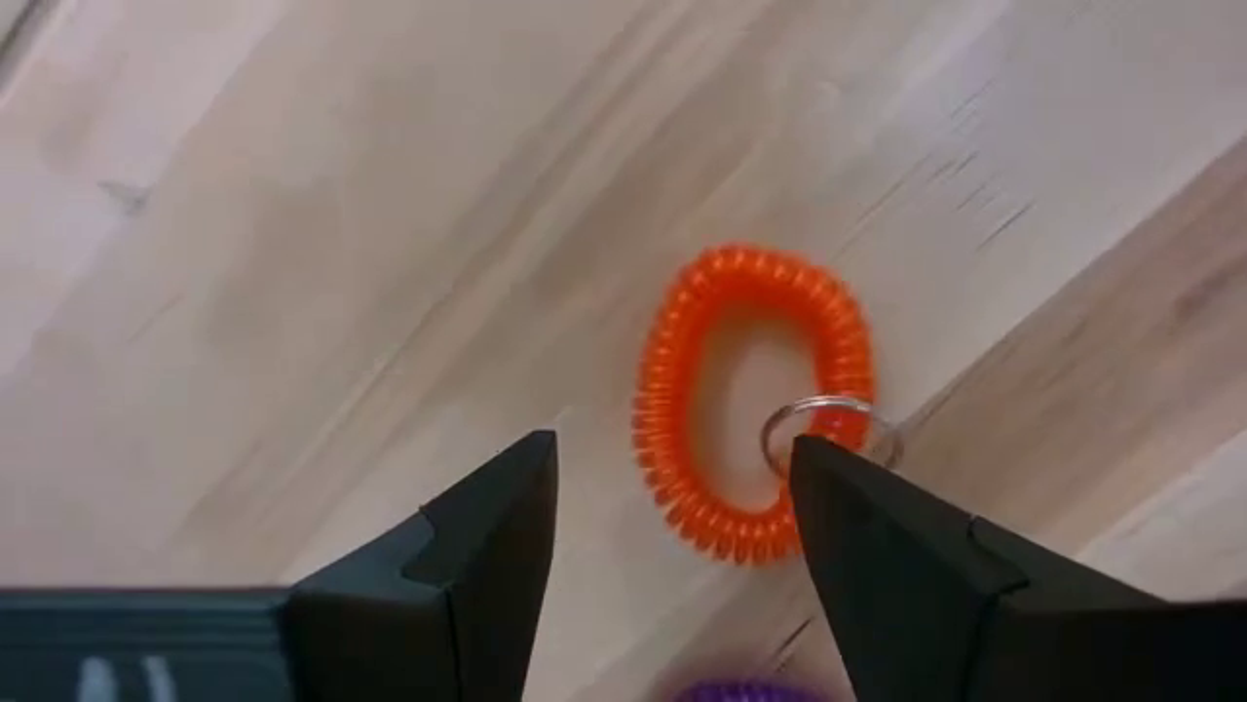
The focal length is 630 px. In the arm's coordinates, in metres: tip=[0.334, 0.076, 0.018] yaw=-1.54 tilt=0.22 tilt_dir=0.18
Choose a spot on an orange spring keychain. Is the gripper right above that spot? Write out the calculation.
Orange spring keychain: pixel (751, 398)
Where the gripper would land: (685, 456)
Gap right in the image ≈ 0.013 m
Gap up in the image ≈ 0.010 m
Image right, in the arm's axes = (cos(yaw), sin(yaw)) = (cos(-1.54), sin(-1.54)) = (0.031, -1.000)
Image up, in the arm's axes = (-sin(yaw), cos(yaw)) = (1.000, 0.031)
Move = gap right * image right + gap up * image up = 0.013 * (0.031, -1.000) + 0.010 * (1.000, 0.031) = (0.010, -0.013) m
New position = tip + move = (0.334, 0.076) + (0.010, -0.013) = (0.344, 0.063) m
Distance to move = sqrt(0.010^2 + (-0.013)^2) = 0.016 m
Lined up (within 0.02 m)? 0.016 < 0.02, so yes
